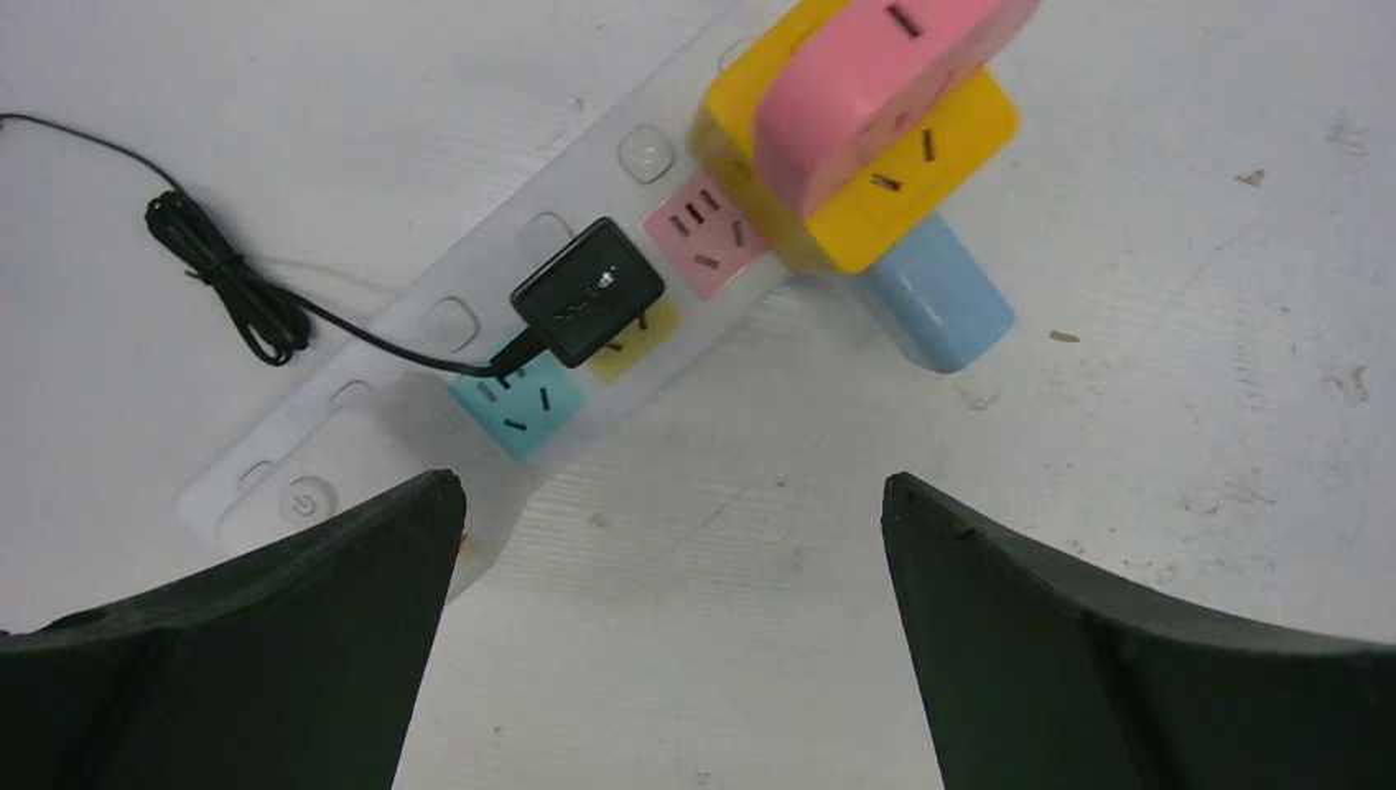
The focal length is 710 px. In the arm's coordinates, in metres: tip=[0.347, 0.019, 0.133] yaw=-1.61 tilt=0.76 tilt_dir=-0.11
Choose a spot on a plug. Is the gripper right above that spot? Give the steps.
Plug: at (588, 292)
Where the gripper would land: (660, 405)
Offset right in the image ≈ -0.021 m
Offset up in the image ≈ 0.041 m
Image right, in the arm's axes = (cos(yaw), sin(yaw)) = (cos(-1.61), sin(-1.61)) = (-0.039, -0.999)
Image up, in the arm's axes = (-sin(yaw), cos(yaw)) = (0.999, -0.039)
Move = offset right × image right + offset up × image up = -0.021 × (-0.039, -0.999) + 0.041 × (0.999, -0.039) = (0.042, 0.019) m
Goal = tip + move = (0.347, 0.019) + (0.042, 0.019) = (0.389, 0.038) m
Length of the move = √(0.042² + 0.019²) = 0.046 m
Lined up (within 0.02 m)? 0.046 ≥ 0.02, so no
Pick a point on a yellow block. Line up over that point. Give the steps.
Yellow block: at (940, 181)
Where the gripper would land: (660, 405)
Offset right in the image ≈ 0.068 m
Offset up in the image ≈ 0.069 m
Image right, in the arm's axes = (cos(yaw), sin(yaw)) = (cos(-1.61), sin(-1.61)) = (-0.039, -0.999)
Image up, in the arm's axes = (-sin(yaw), cos(yaw)) = (0.999, -0.039)
Move = offset right × image right + offset up × image up = 0.068 × (-0.039, -0.999) + 0.069 × (0.999, -0.039) = (0.066, -0.071) m
Goal = tip + move = (0.347, 0.019) + (0.066, -0.071) = (0.413, -0.052) m
Length of the move = √(0.066² + (-0.071)²) = 0.097 m
Lined up already (within 0.02 m)? 0.097 ≥ 0.02, so no
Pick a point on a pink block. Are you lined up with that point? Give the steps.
Pink block: at (873, 68)
Where the gripper would land: (660, 405)
Offset right in the image ≈ 0.032 m
Offset up in the image ≈ 0.076 m
Image right, in the arm's axes = (cos(yaw), sin(yaw)) = (cos(-1.61), sin(-1.61)) = (-0.039, -0.999)
Image up, in the arm's axes = (-sin(yaw), cos(yaw)) = (0.999, -0.039)
Move = offset right × image right + offset up × image up = 0.032 × (-0.039, -0.999) + 0.076 × (0.999, -0.039) = (0.075, -0.035) m
Goal = tip + move = (0.347, 0.019) + (0.075, -0.035) = (0.422, -0.016) m
Length of the move = √(0.075² + (-0.035)²) = 0.083 m
Lined up (within 0.02 m)? 0.083 ≥ 0.02, so no
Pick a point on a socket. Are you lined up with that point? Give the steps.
Socket: at (705, 234)
Where the gripper would land: (660, 405)
Offset right in the image ≈ 0.014 m
Offset up in the image ≈ 0.062 m
Image right, in the arm's axes = (cos(yaw), sin(yaw)) = (cos(-1.61), sin(-1.61)) = (-0.039, -0.999)
Image up, in the arm's axes = (-sin(yaw), cos(yaw)) = (0.999, -0.039)
Move = offset right × image right + offset up × image up = 0.014 × (-0.039, -0.999) + 0.062 × (0.999, -0.039) = (0.061, -0.016) m
Goal = tip + move = (0.347, 0.019) + (0.061, -0.016) = (0.408, 0.003) m
Length of the move = √(0.061² + (-0.016)²) = 0.063 m
Lined up (within 0.02 m)? 0.063 ≥ 0.02, so no
